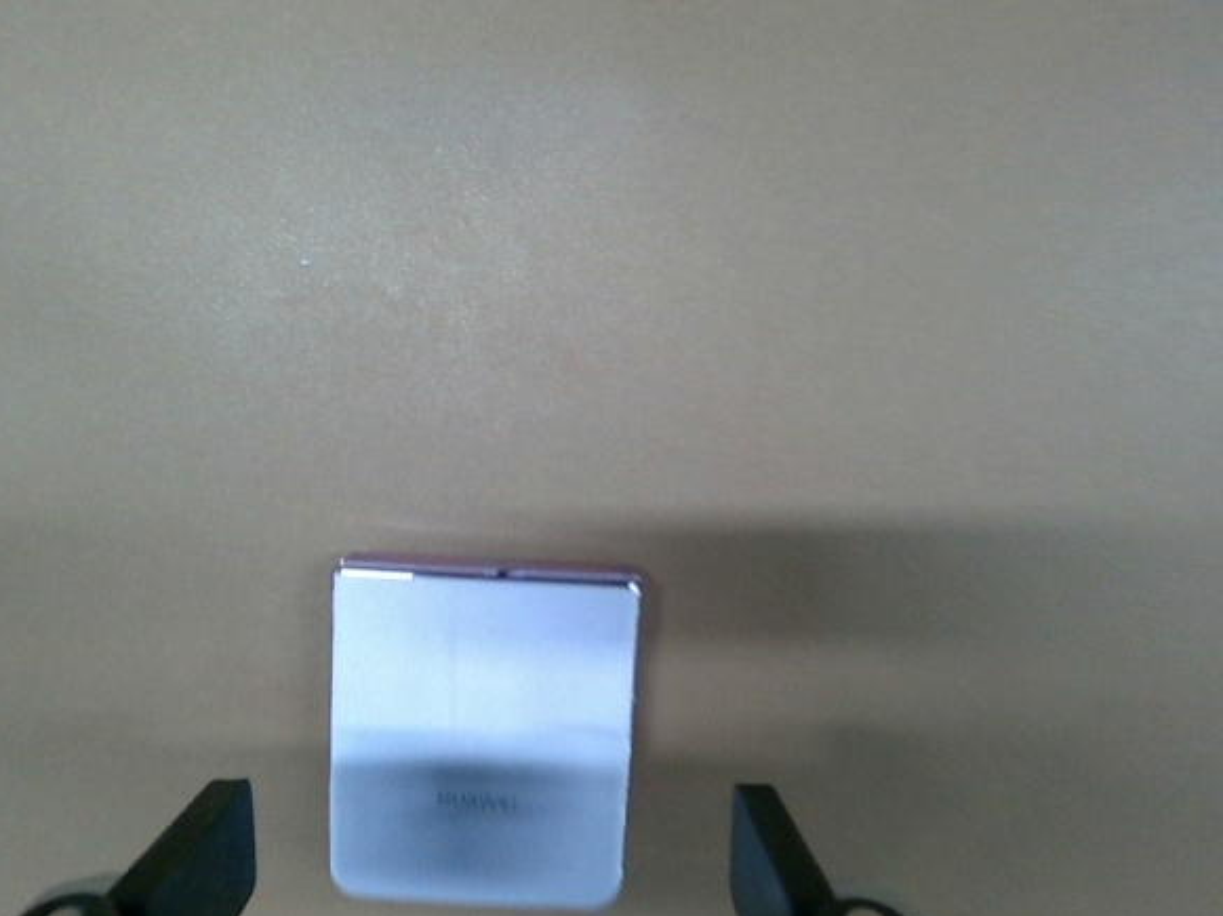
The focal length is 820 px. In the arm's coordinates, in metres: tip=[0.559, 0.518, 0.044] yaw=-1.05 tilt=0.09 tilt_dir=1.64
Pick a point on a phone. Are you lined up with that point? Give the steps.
Phone: pixel (480, 693)
Going straight down, the gripper lands at: (521, 742)
Offset right in the picture ≈ -0.009 m
Offset up in the picture ≈ 0.012 m
Picture right, in the arm's axes = (cos(yaw), sin(yaw)) = (cos(-1.05), sin(-1.05)) = (0.498, -0.867)
Picture up, in the arm's axes = (-sin(yaw), cos(yaw)) = (0.867, 0.498)
Move = offset right × picture right + offset up × picture up = -0.009 × (0.498, -0.867) + 0.012 × (0.867, 0.498) = (0.006, 0.014) m
Target = tip + move = (0.559, 0.518) + (0.006, 0.014) = (0.565, 0.532) m
Distance to move = √(0.006² + 0.014²) = 0.015 m
Lined up (within 0.02 m)? 0.015 < 0.02, so yes
